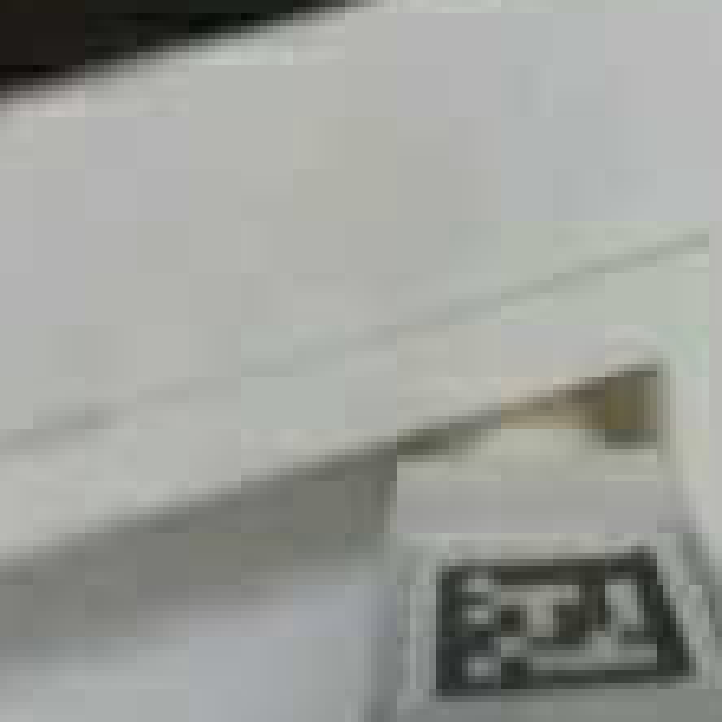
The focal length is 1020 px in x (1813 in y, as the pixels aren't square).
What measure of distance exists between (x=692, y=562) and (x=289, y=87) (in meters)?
0.06

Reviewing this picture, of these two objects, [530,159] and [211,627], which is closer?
[530,159]

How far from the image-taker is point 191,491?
0.408ft

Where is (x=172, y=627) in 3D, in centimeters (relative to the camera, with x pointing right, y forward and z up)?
(-2.7, 15.5, -2.2)

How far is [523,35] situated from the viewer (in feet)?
0.38

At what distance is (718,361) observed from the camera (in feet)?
0.38

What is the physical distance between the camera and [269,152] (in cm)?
11.9

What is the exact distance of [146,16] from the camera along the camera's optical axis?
0.482ft

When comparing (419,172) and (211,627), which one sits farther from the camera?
(211,627)

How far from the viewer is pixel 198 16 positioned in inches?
5.75

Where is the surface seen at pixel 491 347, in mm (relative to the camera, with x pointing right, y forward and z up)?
(15, 119, 1)

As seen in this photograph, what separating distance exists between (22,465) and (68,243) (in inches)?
0.62

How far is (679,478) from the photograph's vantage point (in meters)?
0.12

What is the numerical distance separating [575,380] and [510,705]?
0.05 meters

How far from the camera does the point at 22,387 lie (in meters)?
0.12

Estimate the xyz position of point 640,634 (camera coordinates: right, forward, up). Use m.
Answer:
(0.023, 0.081, -0.013)

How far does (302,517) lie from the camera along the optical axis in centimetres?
15.1

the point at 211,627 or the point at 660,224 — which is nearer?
the point at 660,224

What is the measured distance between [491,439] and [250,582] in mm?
43

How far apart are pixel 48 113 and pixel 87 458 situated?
22 mm
